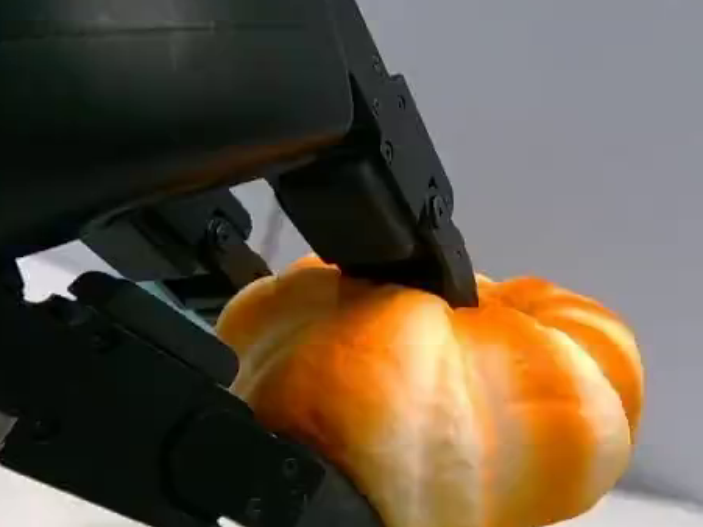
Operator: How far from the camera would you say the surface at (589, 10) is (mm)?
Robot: 327 mm.
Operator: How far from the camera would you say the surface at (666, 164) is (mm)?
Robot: 339 mm.
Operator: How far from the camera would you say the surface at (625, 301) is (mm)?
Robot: 370 mm.
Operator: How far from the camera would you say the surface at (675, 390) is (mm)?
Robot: 377 mm.
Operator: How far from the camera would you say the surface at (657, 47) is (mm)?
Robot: 323 mm.
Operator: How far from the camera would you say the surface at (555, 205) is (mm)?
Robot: 364 mm.
